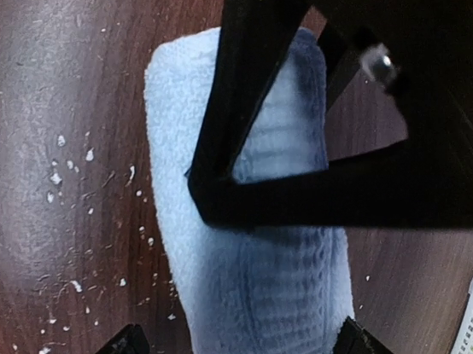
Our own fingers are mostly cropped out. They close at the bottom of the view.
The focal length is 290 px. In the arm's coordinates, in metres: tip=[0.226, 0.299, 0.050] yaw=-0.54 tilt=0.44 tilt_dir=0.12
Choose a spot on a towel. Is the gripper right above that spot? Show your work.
Towel: at (264, 293)
Where the gripper would land: (241, 341)
Offset right in the image ≈ 0.001 m
Offset up in the image ≈ 0.029 m
Image right, in the arm's axes = (cos(yaw), sin(yaw)) = (cos(-0.54), sin(-0.54)) = (0.858, -0.514)
Image up, in the arm's axes = (-sin(yaw), cos(yaw)) = (0.514, 0.858)
Move = offset right × image right + offset up × image up = 0.001 × (0.858, -0.514) + 0.029 × (0.514, 0.858) = (0.016, 0.024) m
Target = tip + move = (0.226, 0.299) + (0.016, 0.024) = (0.242, 0.323) m
Distance to move = √(0.016² + 0.024²) = 0.029 m
Lined up (within 0.02 m)? 0.029 ≥ 0.02, so no
